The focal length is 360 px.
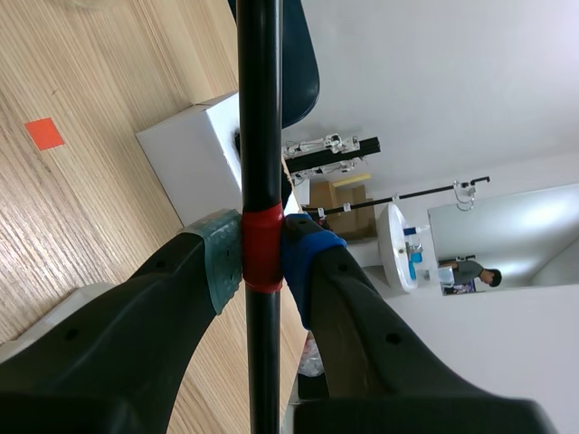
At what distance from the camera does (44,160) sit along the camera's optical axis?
234mm

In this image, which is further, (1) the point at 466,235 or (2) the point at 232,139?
(1) the point at 466,235

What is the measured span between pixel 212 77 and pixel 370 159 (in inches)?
77.75

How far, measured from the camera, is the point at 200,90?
0.423 meters

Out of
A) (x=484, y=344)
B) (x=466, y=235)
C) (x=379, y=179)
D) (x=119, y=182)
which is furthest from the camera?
(x=379, y=179)

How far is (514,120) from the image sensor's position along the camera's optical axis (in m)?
1.946

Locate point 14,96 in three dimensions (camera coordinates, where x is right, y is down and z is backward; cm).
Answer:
(-17.9, -7.6, -22.3)

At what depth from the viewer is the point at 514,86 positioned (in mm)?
1706

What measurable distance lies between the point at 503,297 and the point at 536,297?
0.177 m

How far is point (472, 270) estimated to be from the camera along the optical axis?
228.9 cm

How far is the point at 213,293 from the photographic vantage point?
0.105 meters

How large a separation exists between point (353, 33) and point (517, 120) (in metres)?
1.138

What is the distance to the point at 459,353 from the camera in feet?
7.095

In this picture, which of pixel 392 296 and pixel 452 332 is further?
pixel 392 296

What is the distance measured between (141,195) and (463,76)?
69.03 inches

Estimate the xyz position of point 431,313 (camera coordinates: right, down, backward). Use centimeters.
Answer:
(89.0, 64.3, -230.5)

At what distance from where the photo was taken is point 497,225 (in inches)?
90.81
